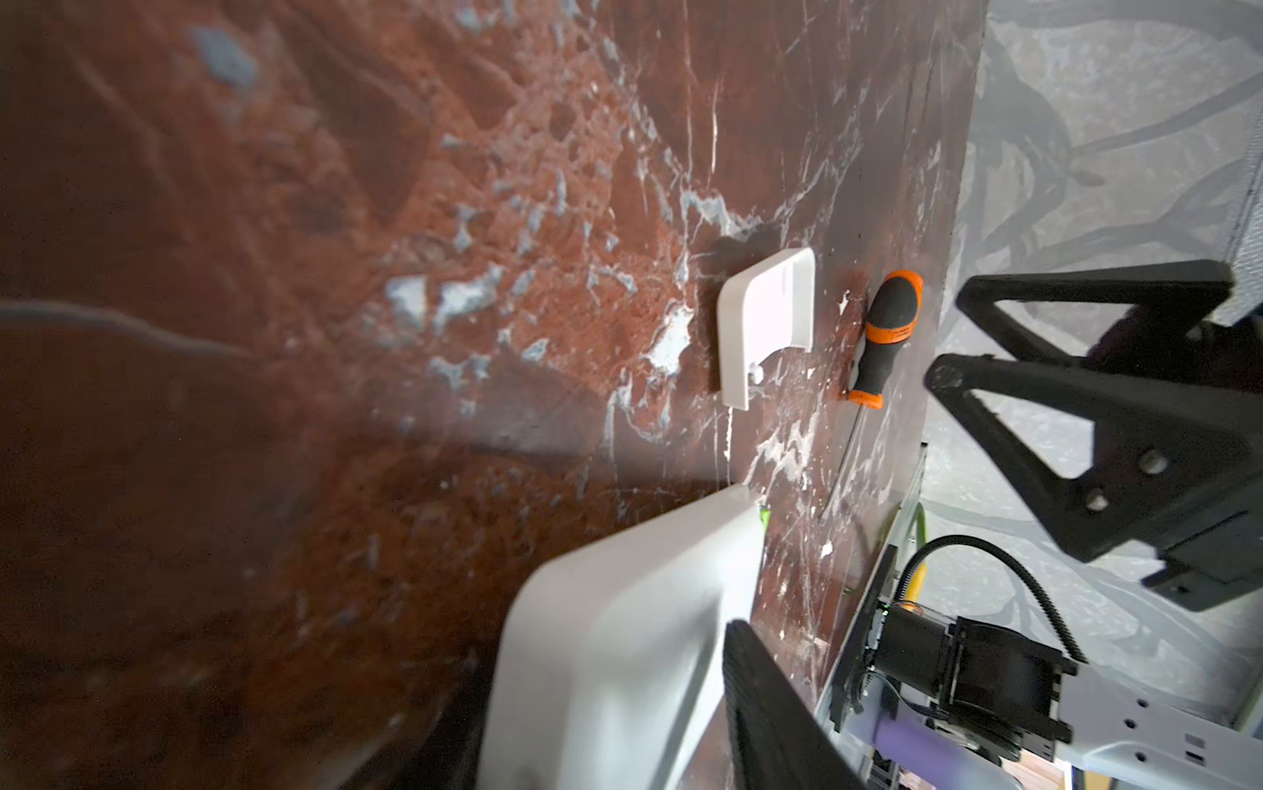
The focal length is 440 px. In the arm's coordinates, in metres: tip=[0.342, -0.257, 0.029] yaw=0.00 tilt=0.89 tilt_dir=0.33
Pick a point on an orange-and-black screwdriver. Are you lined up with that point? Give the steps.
Orange-and-black screwdriver: at (896, 303)
Going straight down, the gripper lands at: (625, 649)
Offset right in the picture ≈ 0.245 m
Offset up in the picture ≈ 0.063 m
Picture right, in the arm's axes = (cos(yaw), sin(yaw)) = (cos(0.00), sin(0.00)) = (1.000, 0.000)
Picture up, in the arm's axes = (-sin(yaw), cos(yaw)) = (0.000, 1.000)
Move = offset right × picture right + offset up × picture up = 0.245 × (1.000, 0.000) + 0.063 × (0.000, 1.000) = (0.245, 0.063) m
New position = tip + move = (0.342, -0.257) + (0.245, 0.063) = (0.587, -0.194) m
Length of the move = √(0.245² + 0.063²) = 0.253 m
Lined up (within 0.02 m)? 0.253 ≥ 0.02, so no
